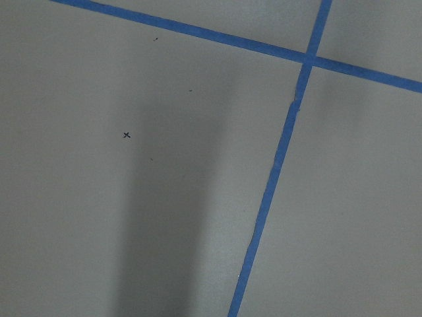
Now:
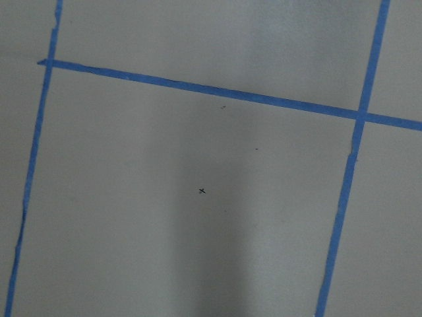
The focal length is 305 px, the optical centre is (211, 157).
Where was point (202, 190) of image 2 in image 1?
[126, 134]
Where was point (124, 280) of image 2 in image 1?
[39, 229]
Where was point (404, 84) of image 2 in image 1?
[359, 26]
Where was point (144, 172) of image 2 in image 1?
[63, 110]
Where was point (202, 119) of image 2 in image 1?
[131, 51]
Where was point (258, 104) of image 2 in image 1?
[195, 38]
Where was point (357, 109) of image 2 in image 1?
[305, 51]
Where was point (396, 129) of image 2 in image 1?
[345, 77]
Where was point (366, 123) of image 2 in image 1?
[313, 68]
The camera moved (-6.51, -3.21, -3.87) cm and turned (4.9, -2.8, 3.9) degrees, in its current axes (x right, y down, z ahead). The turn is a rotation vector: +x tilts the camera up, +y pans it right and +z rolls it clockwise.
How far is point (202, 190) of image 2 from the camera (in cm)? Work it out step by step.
Match in image 1: (126, 134)
Lens distortion: small
Without the rotation = (126, 134) rotated by (-4.9, 2.8, -3.9) degrees = (142, 165)
Disparity in x = 142 - 202 = -60 px
Pixels from centre = 142 - 211 = -69 px
Depth = (focal length * move right - pixels from centre * move ahead) / disparity = (305 * (-6.51) - (-69) * (-3.87)) / (-60) = (-1985.55 - 267.03) / (-60) = -2252.58 / (-60) = 37.5 cm
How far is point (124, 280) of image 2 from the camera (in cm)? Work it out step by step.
Match in image 1: (39, 229)
Lens distortion: small
Without the rotation = (39, 229) rotated by (-4.9, 2.8, -3.9) degrees = (60, 266)
Disparity in x = 60 - 124 = -64 px
Pixels from centre = 60 - 211 = -151 px
Depth = (focal length * move right - pixels from centre * move ahead) / disparity = (305 * (-6.51) - (-151) * (-3.87)) / (-64) = (-1985.55 - 584.37) / (-64) = -2569.92 / (-64) = 40.2 cm
